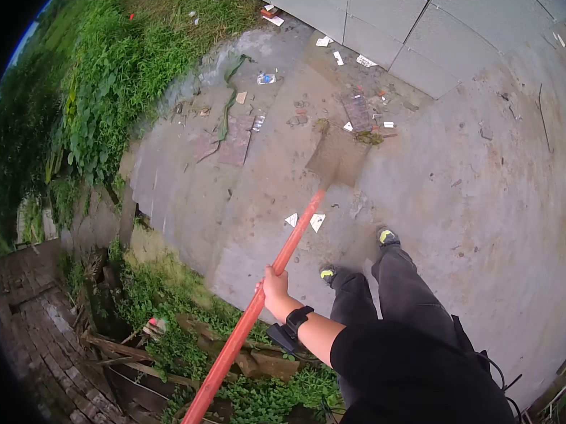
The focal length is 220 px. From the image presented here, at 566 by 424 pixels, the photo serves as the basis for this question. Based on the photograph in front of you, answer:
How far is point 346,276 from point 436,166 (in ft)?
2.433

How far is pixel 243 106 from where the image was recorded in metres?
1.224

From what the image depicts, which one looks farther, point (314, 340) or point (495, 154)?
point (495, 154)

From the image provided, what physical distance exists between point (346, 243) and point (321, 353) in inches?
30.36

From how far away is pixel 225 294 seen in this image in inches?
49.59

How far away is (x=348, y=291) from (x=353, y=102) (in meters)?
0.907

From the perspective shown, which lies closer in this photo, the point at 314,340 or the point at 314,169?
the point at 314,340

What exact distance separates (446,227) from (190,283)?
2.735 m

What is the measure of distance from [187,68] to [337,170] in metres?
1.398

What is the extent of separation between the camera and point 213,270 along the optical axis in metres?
1.262

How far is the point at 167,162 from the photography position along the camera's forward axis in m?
1.696

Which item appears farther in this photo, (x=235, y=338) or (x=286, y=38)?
(x=286, y=38)

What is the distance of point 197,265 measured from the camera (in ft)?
4.764

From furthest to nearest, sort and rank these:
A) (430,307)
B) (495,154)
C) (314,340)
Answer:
(495,154) → (430,307) → (314,340)

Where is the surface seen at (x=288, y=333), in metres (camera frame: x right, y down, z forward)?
(0.006, 0.243, 0.395)

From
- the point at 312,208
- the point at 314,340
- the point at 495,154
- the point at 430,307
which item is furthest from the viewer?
the point at 495,154

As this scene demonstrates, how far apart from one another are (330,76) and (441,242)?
1.084 metres

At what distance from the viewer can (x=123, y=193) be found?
2848 mm

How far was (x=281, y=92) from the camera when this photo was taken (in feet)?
3.434

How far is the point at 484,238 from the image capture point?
2.923 ft

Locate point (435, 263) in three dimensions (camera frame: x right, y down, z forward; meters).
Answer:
(0.840, 0.290, 0.991)

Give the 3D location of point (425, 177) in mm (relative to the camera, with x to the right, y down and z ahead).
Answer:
(720, -181, 945)

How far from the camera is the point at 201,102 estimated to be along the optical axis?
1447 millimetres
